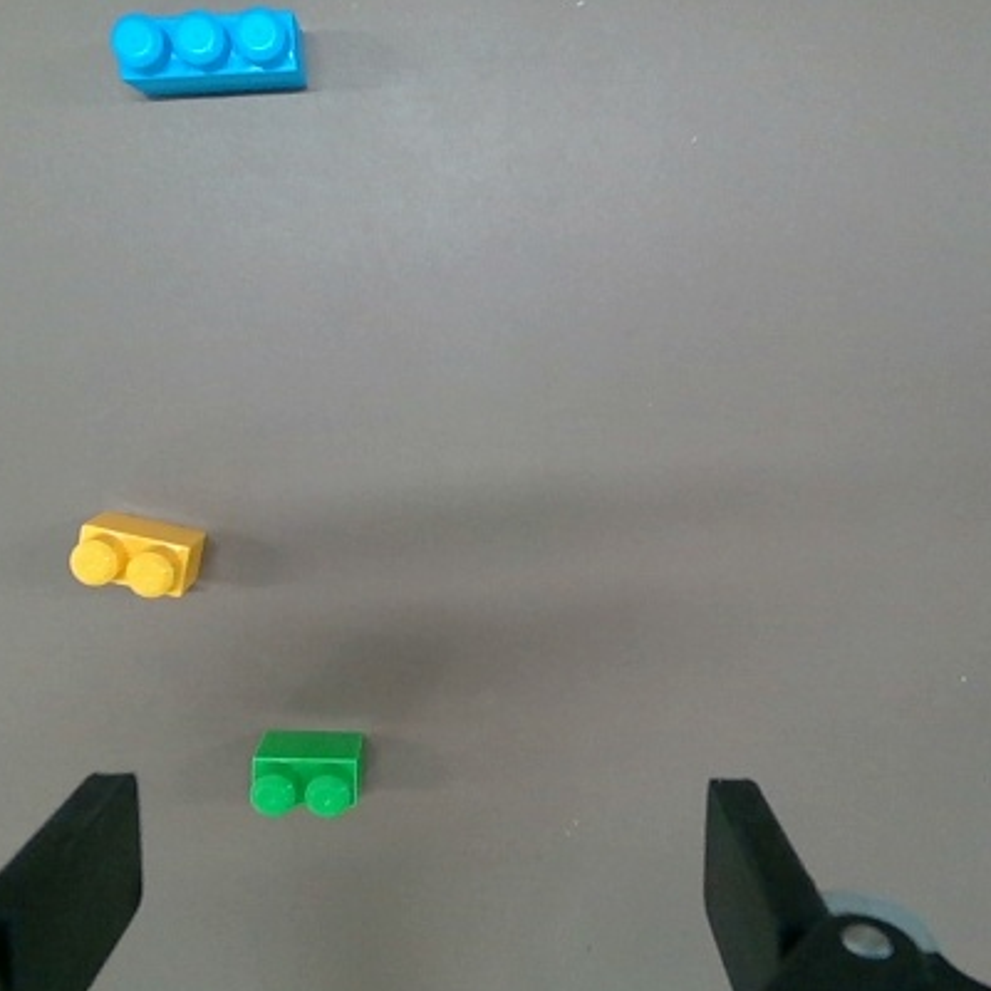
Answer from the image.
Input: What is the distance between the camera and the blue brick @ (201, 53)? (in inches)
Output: 19.8 inches.
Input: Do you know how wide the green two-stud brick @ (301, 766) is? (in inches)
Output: 2.5 inches.
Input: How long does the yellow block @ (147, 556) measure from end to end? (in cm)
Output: 6.8 centimeters.
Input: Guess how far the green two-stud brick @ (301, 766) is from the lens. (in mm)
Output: 570 millimeters.
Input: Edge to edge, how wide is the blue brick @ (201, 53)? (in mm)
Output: 45 millimeters.
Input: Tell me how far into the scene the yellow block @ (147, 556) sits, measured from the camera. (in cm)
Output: 53.6 centimeters.
